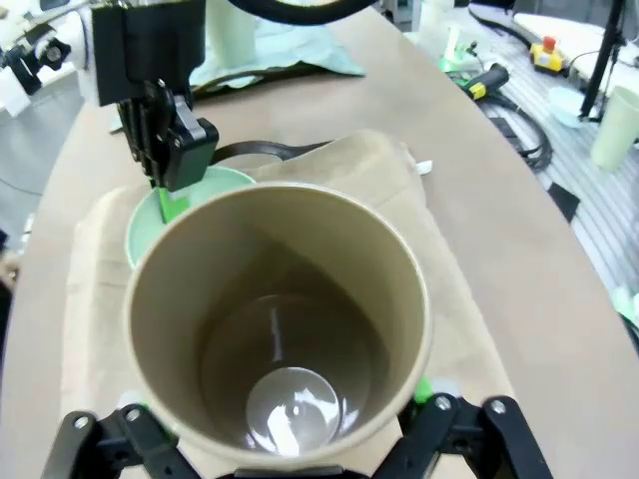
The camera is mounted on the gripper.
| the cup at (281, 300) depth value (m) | 0.171 |
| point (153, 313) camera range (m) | 0.109 |
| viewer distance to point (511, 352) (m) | 0.239 |
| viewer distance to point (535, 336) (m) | 0.244 |
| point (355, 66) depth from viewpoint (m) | 0.483 |
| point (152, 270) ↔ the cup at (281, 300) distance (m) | 0.075 |
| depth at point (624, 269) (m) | 0.408 |
